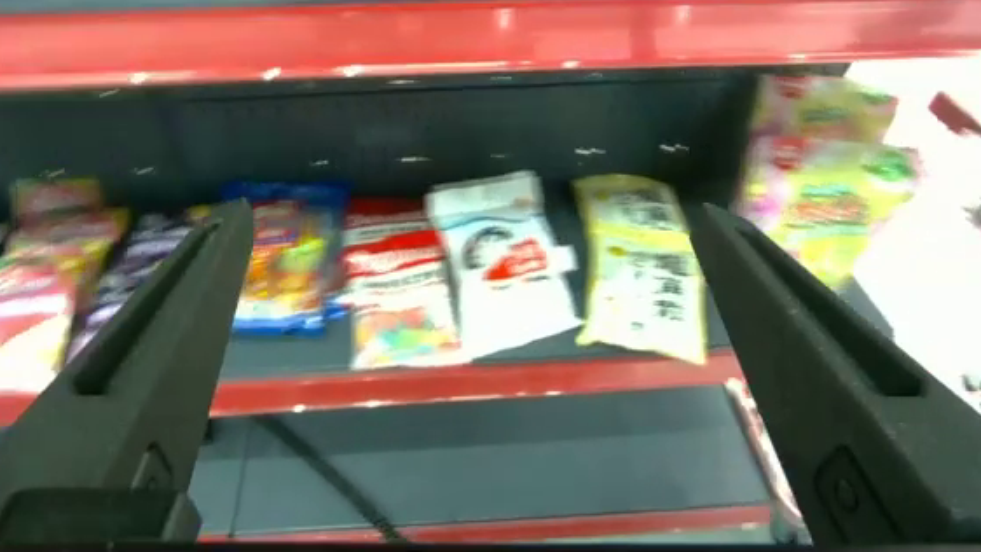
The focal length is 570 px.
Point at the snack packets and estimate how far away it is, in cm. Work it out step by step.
Location: (477, 280)
Opposite edges: (451, 273), (560, 248)
Apparent size = √((560 − 451)² + (273 − 248)²) = 112 px
True size ≈ 14.2 cm
Distance from the camera = focal length × true size ÷ apparent size = 570 × 14.2 ÷ 112 = 72.3 cm
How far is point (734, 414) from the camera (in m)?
1.015
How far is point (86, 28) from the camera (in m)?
0.326
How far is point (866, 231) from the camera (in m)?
0.629
